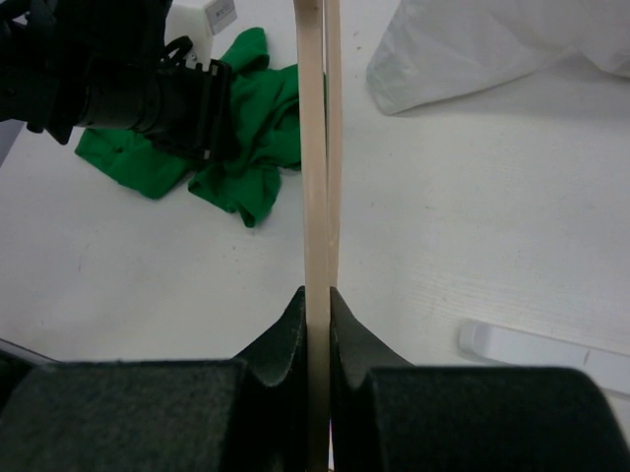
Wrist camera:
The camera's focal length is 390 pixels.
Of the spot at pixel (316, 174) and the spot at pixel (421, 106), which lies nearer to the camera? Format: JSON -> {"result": "spot at pixel (316, 174)"}
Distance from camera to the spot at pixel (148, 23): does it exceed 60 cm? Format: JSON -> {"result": false}
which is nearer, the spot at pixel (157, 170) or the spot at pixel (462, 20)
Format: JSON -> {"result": "spot at pixel (462, 20)"}
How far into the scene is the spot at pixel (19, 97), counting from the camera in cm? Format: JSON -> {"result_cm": 24.1}
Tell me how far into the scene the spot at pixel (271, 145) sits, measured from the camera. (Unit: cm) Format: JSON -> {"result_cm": 44.9}
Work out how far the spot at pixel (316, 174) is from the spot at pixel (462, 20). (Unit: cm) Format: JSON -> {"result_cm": 32.5}
